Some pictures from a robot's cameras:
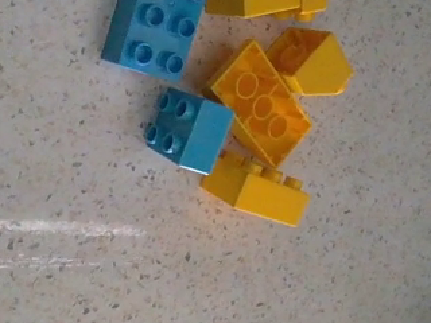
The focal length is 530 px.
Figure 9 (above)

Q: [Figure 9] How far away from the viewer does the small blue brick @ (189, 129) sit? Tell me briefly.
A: Close to 9.1 inches.
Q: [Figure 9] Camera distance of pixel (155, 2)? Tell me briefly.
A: It's 8.6 inches away.
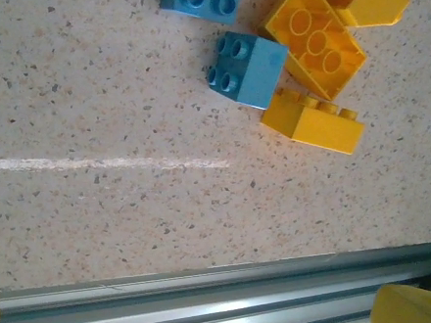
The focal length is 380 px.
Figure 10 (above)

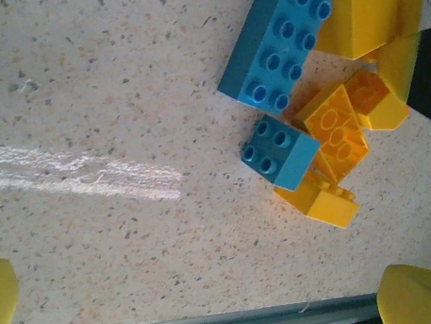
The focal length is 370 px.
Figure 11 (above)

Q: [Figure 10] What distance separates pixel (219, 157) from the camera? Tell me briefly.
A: Estimated at 9.1 inches.
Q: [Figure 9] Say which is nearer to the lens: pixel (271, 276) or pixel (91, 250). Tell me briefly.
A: Should be pixel (91, 250).
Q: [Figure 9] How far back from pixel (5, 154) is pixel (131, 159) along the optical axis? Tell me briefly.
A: Estimated 1.4 inches.
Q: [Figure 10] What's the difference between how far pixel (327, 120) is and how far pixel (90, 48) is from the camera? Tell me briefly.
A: 1.5 inches more distance.
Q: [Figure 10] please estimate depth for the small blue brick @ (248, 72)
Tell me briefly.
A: Close to 7.2 inches.
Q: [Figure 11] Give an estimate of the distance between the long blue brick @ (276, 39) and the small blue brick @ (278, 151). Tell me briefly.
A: Around 2.3 inches, point to point.
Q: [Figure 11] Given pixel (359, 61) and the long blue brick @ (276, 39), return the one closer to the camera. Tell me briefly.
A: The long blue brick @ (276, 39) is closer to the camera.
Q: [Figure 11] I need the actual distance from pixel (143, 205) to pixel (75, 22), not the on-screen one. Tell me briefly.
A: Estimated: 4.0 inches.
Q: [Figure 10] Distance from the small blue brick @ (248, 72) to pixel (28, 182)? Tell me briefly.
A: Around 4.8 inches, point to point.
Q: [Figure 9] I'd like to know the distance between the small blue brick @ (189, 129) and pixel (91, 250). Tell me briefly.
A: I'd say 3.2 inches.
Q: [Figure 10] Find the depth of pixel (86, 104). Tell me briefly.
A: About 7.3 inches.
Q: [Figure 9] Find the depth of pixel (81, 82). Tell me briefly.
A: Pixel (81, 82) sits about 9.0 inches away.
